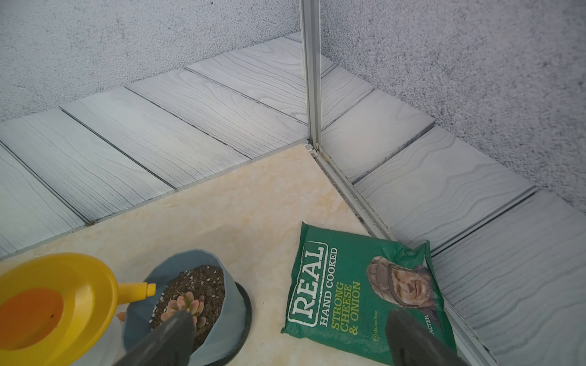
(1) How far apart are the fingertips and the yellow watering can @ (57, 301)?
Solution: Approximately 21.6 cm
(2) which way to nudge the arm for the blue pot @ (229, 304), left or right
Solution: Left
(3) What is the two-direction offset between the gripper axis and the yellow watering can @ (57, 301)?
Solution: Left: 19.9 cm; down: 6.4 cm
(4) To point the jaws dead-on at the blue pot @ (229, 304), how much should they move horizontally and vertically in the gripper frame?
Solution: Left: 7.8 cm; down: 14.0 cm
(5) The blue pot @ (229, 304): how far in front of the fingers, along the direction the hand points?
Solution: Approximately 10.9 cm
